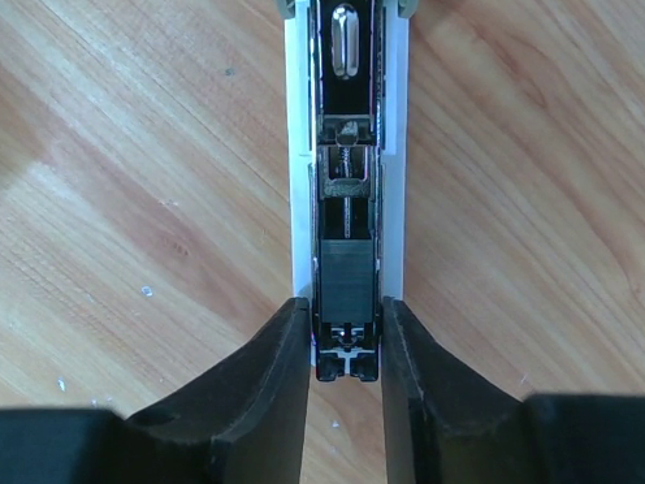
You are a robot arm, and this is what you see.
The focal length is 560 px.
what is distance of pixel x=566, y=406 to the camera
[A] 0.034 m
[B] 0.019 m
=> A
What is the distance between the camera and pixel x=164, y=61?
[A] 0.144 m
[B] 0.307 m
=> A
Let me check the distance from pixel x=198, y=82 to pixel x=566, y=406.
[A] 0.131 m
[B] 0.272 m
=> A
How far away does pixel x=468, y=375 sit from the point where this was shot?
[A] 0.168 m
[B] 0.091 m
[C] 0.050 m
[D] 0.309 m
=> B
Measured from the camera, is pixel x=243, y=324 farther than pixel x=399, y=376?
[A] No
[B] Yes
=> B
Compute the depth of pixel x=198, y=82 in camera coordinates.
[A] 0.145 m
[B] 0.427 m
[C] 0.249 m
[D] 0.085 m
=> A
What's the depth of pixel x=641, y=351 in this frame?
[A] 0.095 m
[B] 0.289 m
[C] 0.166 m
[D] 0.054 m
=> C
